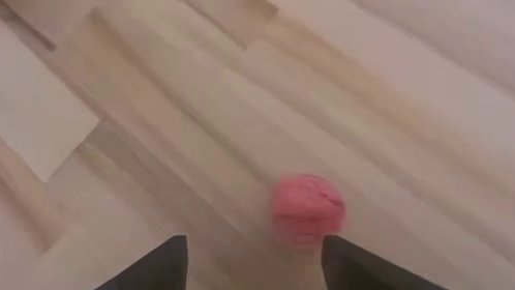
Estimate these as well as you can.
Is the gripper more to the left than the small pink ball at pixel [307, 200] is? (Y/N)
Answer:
Y
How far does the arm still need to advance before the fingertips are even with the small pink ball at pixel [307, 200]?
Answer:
19 mm along the approach axis.
